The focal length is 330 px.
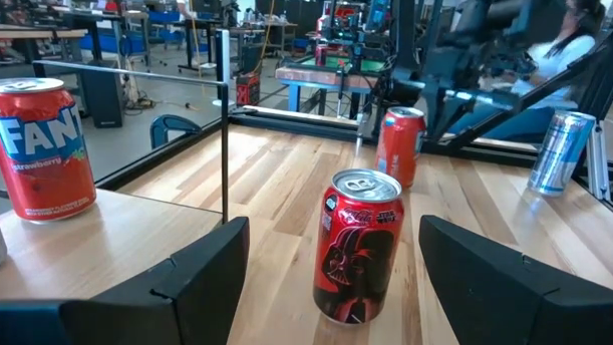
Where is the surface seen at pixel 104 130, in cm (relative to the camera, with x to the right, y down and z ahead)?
(-191.8, -39.6, 308.5)

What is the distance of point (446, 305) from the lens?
0.09 meters

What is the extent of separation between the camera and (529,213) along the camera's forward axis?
48.4 centimetres

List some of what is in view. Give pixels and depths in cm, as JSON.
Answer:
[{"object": "table", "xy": [472, 243], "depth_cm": 8.2}, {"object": "dark red can", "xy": [358, 247], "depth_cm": 23.7}]

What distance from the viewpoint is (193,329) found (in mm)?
65

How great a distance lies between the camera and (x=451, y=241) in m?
0.09

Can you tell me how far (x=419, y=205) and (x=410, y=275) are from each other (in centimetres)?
16.4

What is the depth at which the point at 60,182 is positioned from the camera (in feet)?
0.95

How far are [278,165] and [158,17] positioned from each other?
485.8 cm

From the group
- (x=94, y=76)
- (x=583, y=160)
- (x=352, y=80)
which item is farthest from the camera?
(x=94, y=76)

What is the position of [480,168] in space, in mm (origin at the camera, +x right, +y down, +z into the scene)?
(341, -7, 632)

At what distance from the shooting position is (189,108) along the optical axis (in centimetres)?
367.7

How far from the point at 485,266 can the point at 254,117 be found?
750 mm

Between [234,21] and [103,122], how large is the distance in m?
2.25

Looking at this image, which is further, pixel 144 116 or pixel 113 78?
pixel 144 116

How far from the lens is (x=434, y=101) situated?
0.47 meters

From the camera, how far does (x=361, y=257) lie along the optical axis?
0.24 meters

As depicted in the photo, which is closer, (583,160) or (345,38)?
(583,160)
